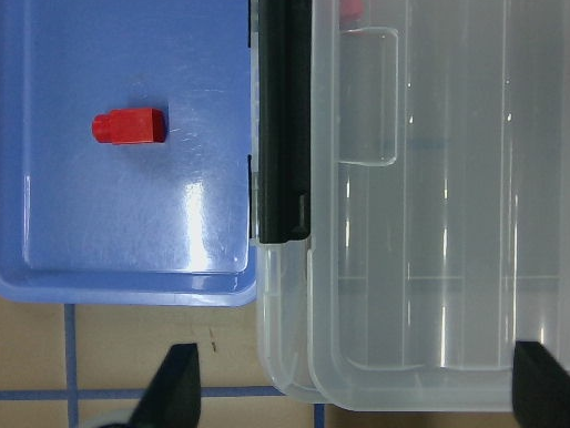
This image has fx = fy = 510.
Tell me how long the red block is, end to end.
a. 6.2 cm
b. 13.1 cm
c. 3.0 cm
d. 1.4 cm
a
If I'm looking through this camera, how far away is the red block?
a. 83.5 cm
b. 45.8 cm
b
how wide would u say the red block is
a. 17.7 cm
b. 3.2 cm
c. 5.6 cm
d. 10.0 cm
b
